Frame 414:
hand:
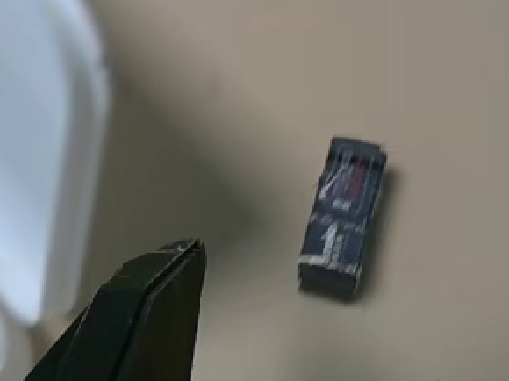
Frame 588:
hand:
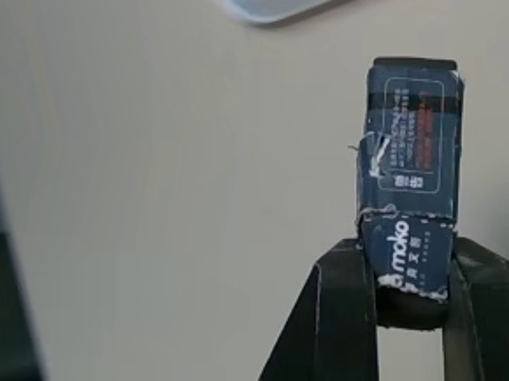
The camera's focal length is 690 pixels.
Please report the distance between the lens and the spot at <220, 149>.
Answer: 21.7 cm
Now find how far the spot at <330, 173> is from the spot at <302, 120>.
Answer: 1.9 cm
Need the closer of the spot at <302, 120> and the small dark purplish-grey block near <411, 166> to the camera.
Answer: the small dark purplish-grey block near <411, 166>
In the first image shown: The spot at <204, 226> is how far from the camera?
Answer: 19.5 cm
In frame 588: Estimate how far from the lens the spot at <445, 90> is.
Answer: 11.1 cm
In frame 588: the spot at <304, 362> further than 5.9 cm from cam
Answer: yep
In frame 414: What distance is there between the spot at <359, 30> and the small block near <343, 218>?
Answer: 7.5 cm
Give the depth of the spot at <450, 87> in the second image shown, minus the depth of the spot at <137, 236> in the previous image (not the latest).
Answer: -8.5 cm
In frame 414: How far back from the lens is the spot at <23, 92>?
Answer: 14.3 cm
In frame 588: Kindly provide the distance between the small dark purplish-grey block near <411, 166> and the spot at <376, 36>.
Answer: 11.1 cm
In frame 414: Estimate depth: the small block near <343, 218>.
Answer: 17.7 cm
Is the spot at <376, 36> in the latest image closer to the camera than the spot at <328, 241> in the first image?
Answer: nope
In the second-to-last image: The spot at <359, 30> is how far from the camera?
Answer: 22.3 cm
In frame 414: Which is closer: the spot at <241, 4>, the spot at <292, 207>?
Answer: the spot at <292, 207>
